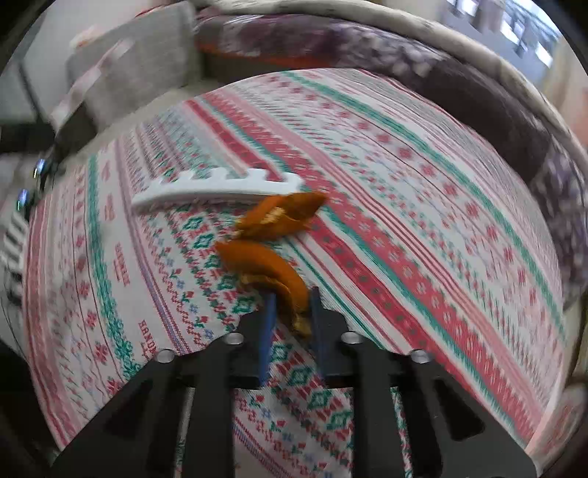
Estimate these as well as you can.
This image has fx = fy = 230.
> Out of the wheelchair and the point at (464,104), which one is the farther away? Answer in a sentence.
The camera can't see the wheelchair from here.
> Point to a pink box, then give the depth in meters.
This image doesn't seem to have a pink box in it.
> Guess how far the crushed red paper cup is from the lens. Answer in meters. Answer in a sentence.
I don't see any crushed red paper cup in this image.
> Point to a white notched foam strip, then give the depth in meters.
(217,191), 0.151 m
